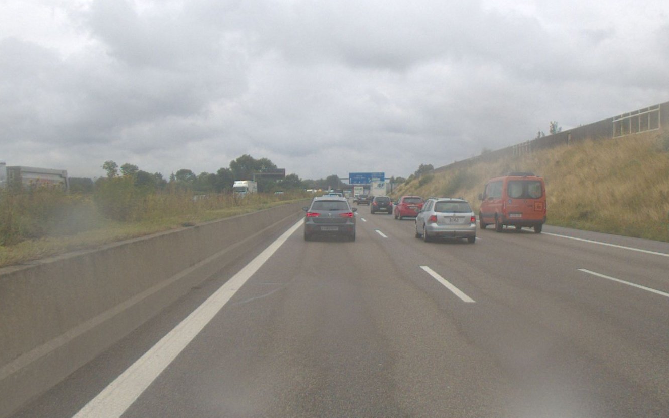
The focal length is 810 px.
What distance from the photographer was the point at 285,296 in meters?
12.4

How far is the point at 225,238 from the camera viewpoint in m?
17.6

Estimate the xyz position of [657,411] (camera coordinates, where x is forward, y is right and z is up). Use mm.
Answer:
(5916, 2351, -1405)

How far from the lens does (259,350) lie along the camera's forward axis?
816 cm

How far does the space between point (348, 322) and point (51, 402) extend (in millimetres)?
4626

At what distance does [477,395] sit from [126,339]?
157 inches

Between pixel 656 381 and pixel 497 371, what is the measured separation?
1.34m

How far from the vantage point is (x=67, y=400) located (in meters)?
6.05

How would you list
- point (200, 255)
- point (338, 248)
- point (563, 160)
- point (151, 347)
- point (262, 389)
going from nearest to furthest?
1. point (262, 389)
2. point (151, 347)
3. point (200, 255)
4. point (338, 248)
5. point (563, 160)

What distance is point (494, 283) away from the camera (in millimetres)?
14578

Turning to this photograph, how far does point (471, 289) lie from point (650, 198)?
115ft

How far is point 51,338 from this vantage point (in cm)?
656

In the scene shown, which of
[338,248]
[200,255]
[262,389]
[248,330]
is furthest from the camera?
[338,248]

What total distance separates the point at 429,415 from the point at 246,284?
8.48 metres

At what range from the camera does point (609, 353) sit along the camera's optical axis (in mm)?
8181

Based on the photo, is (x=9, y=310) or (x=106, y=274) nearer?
(x=9, y=310)

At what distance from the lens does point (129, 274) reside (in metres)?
9.24

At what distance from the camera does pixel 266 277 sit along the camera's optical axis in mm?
15037

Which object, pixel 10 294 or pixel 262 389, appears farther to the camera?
pixel 262 389

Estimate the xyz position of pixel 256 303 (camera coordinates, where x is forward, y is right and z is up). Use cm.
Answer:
(1156, -110, -127)

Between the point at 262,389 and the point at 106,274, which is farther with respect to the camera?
the point at 106,274

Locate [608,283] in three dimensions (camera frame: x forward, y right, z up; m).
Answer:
(14.66, 4.95, -1.28)

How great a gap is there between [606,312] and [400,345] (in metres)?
3.93
